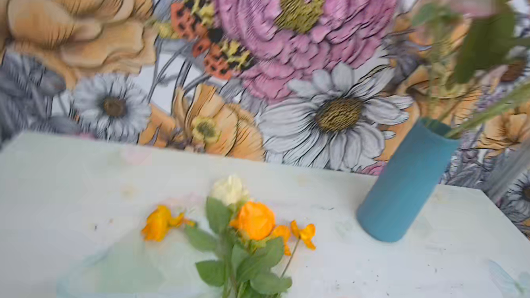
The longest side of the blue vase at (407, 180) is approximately 8.7 in.
